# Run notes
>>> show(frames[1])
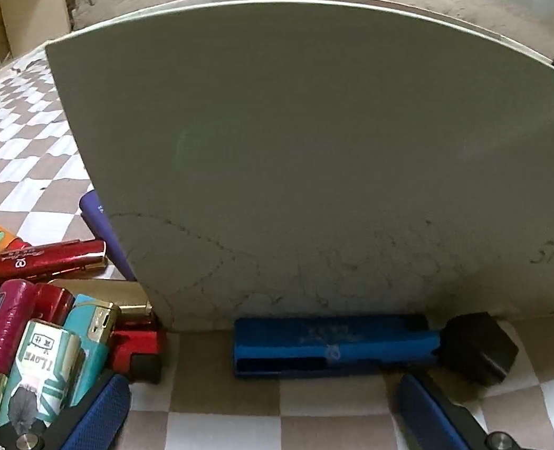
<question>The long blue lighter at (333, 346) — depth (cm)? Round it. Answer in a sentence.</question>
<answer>In this image, the depth of the long blue lighter at (333, 346) is roughly 11 cm.</answer>
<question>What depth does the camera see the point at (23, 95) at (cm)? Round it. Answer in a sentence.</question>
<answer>The distance from the camera to the point at (23, 95) is 37 cm.</answer>
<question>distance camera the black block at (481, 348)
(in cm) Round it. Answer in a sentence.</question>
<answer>The estimated depth of the black block at (481, 348) from the camera is 10 cm.</answer>
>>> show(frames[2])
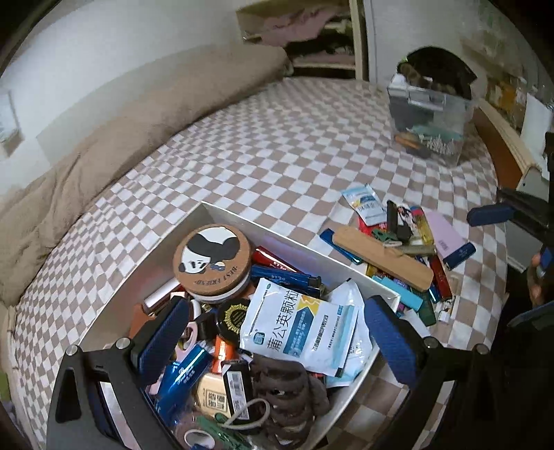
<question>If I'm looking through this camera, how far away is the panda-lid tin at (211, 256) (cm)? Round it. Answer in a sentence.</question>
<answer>The camera depth at the panda-lid tin at (211, 256) is 24 cm.</answer>
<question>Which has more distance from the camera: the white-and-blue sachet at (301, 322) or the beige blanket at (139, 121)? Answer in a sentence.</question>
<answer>Of the beige blanket at (139, 121) and the white-and-blue sachet at (301, 322), the more distant from the viewpoint is the beige blanket.</answer>
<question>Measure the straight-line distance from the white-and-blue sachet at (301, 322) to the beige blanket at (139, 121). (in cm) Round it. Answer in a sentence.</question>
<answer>Measured in 3D, the distance from the white-and-blue sachet at (301, 322) to the beige blanket at (139, 121) is 91 cm.</answer>
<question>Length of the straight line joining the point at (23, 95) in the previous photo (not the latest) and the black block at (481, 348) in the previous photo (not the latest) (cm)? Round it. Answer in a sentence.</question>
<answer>Measured in 3D, the distance from the point at (23, 95) in the previous photo (not the latest) to the black block at (481, 348) in the previous photo (not the latest) is 61 cm.</answer>
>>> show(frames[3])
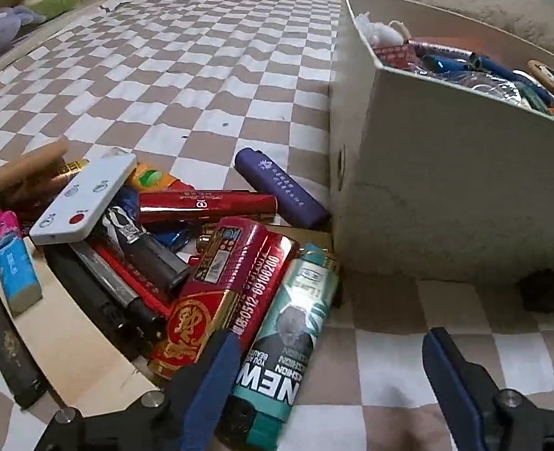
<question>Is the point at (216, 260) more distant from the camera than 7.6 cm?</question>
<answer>yes</answer>
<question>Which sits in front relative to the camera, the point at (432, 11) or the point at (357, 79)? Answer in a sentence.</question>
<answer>In the depth comparison of the point at (432, 11) and the point at (357, 79), the closer one is the point at (357, 79).</answer>
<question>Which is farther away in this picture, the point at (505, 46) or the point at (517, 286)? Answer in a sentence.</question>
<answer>Between the point at (505, 46) and the point at (517, 286), the object deeper in the scene is the point at (505, 46).</answer>
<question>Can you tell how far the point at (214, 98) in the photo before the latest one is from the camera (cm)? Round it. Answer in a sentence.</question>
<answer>From the lens, the point at (214, 98) in the photo before the latest one is about 77 cm away.</answer>
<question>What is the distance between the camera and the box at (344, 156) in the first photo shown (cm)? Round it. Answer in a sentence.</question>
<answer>The distance between the lens and the box at (344, 156) in the first photo shown is 7 cm.</answer>
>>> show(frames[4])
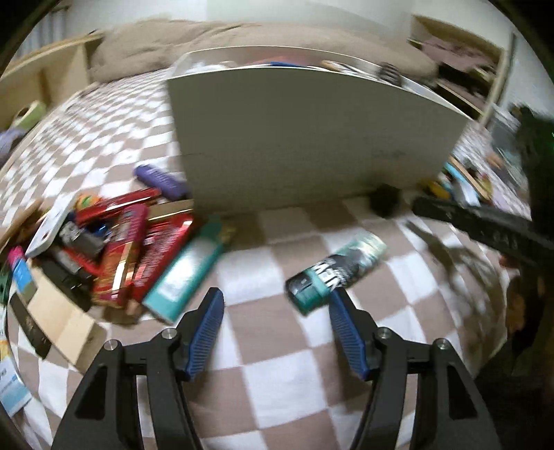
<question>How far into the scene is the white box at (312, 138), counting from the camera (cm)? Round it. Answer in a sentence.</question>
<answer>The white box at (312, 138) is at a depth of 13 cm.</answer>
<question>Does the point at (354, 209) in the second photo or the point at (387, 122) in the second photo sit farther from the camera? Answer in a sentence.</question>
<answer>Comparing how far the point at (354, 209) in the second photo and the point at (387, 122) in the second photo are from the camera, the farther is the point at (387, 122) in the second photo.</answer>
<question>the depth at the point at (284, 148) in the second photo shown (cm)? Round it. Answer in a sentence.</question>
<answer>The range from the camera to the point at (284, 148) in the second photo shown is 53 cm.</answer>
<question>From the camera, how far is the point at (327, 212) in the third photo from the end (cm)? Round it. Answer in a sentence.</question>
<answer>The depth of the point at (327, 212) in the third photo from the end is 37 cm.</answer>
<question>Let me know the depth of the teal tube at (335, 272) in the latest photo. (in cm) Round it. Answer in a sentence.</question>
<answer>Seen from the camera, the teal tube at (335, 272) in the latest photo lies at a depth of 12 cm.</answer>
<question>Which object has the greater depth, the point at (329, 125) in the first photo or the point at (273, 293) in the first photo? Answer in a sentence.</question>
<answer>Measured from the camera, the farther of the point at (329, 125) in the first photo and the point at (273, 293) in the first photo is the point at (273, 293) in the first photo.</answer>
